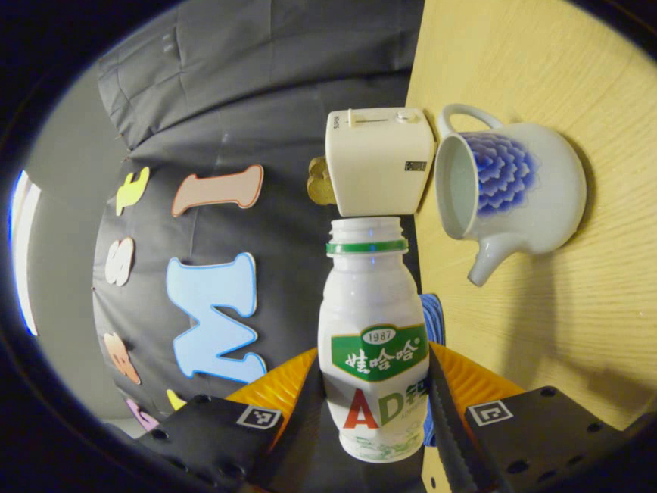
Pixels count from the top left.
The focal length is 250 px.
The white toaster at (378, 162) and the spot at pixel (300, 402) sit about 34 cm from each other.
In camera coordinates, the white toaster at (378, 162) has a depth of 33 cm.
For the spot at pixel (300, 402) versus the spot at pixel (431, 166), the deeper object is the spot at pixel (431, 166).
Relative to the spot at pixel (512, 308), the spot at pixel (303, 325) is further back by 37 cm.
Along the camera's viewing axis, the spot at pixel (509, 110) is 12 cm out.
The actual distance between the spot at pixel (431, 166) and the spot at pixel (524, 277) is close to 28 cm.
